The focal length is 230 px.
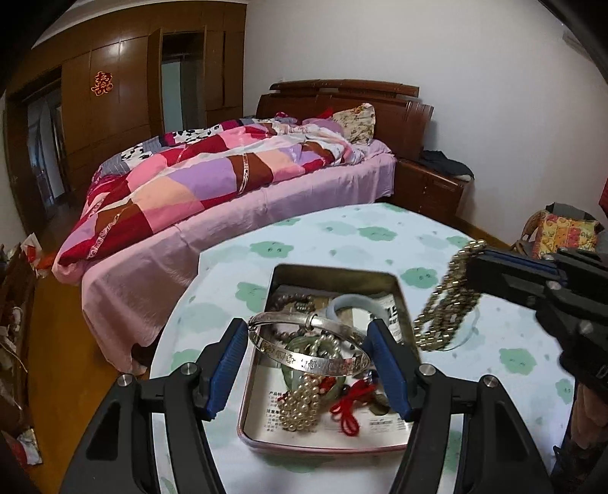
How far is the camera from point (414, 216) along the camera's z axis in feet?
1.51

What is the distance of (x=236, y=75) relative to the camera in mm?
2473

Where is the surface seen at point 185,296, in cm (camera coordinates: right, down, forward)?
(-17.4, 5.0, 30.2)

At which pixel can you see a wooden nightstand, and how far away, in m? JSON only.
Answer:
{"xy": [429, 182], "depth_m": 1.373}

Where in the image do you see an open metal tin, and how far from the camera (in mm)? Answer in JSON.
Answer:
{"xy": [333, 272], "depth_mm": 275}

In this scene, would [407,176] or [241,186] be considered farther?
[407,176]

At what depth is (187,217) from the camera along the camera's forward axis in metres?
0.72

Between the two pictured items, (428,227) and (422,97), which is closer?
(428,227)

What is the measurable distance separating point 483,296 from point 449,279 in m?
0.28

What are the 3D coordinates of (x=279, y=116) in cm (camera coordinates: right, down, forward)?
(-27.8, -147.1, 203.5)

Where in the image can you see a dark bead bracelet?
[291,300]

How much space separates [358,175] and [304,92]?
1.48m

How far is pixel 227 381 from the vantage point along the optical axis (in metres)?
0.08

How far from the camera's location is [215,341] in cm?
22.6

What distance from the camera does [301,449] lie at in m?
0.12

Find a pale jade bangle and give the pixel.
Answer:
[352,302]

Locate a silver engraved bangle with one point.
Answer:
(315, 359)

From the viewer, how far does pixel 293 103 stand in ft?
6.66

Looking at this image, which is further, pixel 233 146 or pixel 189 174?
pixel 233 146

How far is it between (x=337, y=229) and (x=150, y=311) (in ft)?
2.25

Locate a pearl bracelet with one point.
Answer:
[302, 407]

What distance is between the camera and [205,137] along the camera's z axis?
1533mm

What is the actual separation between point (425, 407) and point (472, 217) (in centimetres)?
203.7
